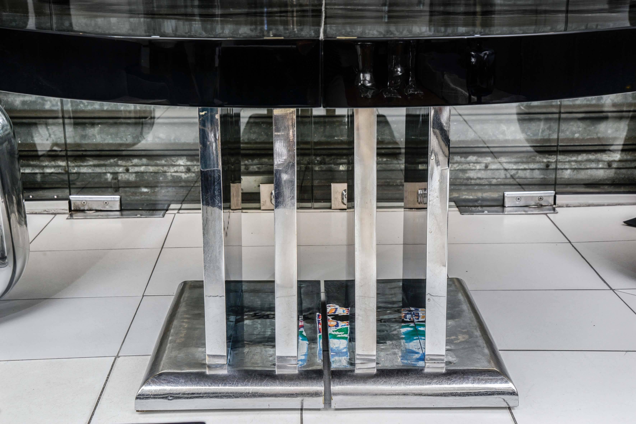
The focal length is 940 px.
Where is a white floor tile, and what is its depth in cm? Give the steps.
Pixel: (521, 267)
Edges: (448, 262), (594, 272)
Apparent span = sqrt((594 - 448)^2 + (272 - 262)^2) = 146 px
Actual span: about 44.3 cm
Depth = focal length * actual span / apparent span = 940 * 44.3 / 146 = 285.2 cm
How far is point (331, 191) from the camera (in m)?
3.475
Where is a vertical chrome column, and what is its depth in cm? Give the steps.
Pixel: (365, 236)
Edges: (365, 109), (365, 370)
Apparent span = 370 - 109 = 261 px
Actual span: about 57.9 cm
Depth = focal length * actual span / apparent span = 940 * 57.9 / 261 = 208.5 cm
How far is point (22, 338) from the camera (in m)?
2.416
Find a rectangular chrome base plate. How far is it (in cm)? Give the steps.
Pixel: (306, 386)
Edges: (154, 354), (500, 358)
Apparent span = sqrt((500 - 154)^2 + (358 - 354)^2) = 346 px
Actual span: about 79.9 cm
Depth = focal length * actual span / apparent span = 940 * 79.9 / 346 = 217.1 cm
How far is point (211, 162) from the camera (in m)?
2.052
